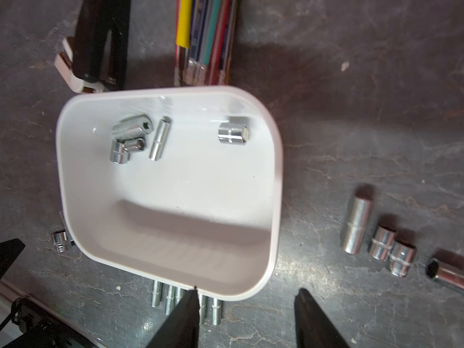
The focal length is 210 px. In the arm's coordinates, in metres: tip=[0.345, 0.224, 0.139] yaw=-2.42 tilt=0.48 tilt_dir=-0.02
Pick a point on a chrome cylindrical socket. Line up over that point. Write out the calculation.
Chrome cylindrical socket: pixel (444, 273)
Where the gripper would land: (277, 244)
Error right in the image ≈ 0.123 m
Error up in the image ≈ -0.025 m
Image right, in the arm's axes = (cos(yaw), sin(yaw)) = (cos(-2.42), sin(-2.42)) = (-0.751, -0.661)
Image up, in the arm's axes = (-sin(yaw), cos(yaw)) = (0.661, -0.751)
Move = error right × image right + error up × image up = 0.123 × (-0.751, -0.661) + (-0.025) × (0.661, -0.751) = (-0.109, -0.063) m
New position = tip + move = (0.345, 0.224) + (-0.109, -0.063) = (0.236, 0.161) m
Distance to move = √((-0.109)² + (-0.063)²) = 0.126 m
Lined up to begin with (within 0.02 m)? 0.126 ≥ 0.02, so no
